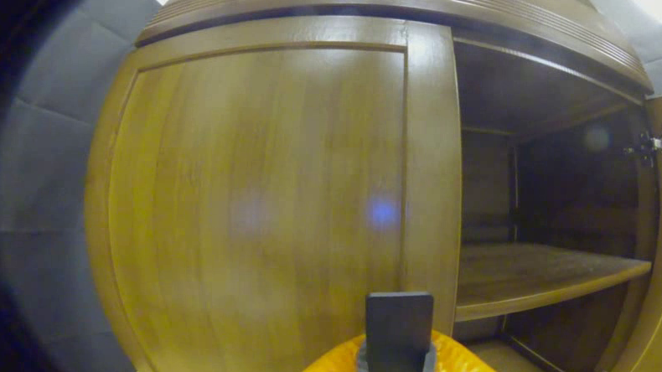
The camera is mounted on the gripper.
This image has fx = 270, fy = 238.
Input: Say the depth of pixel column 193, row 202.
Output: 5.9 inches
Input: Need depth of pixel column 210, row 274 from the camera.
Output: 5.6 inches
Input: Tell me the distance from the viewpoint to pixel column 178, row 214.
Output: 5.9 inches
